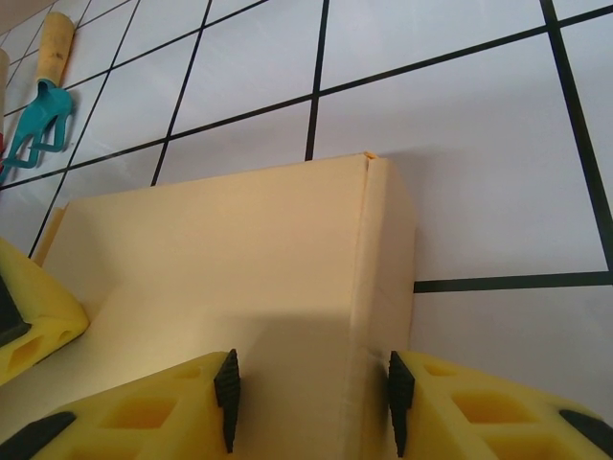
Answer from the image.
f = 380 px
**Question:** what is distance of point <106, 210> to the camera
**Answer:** 14.2 cm

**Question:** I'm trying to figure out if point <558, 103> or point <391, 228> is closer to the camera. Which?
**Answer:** point <391, 228>

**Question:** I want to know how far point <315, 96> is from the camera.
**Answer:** 18.6 cm

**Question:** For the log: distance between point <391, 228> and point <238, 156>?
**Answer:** 11.2 cm

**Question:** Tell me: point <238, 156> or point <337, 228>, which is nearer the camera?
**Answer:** point <337, 228>

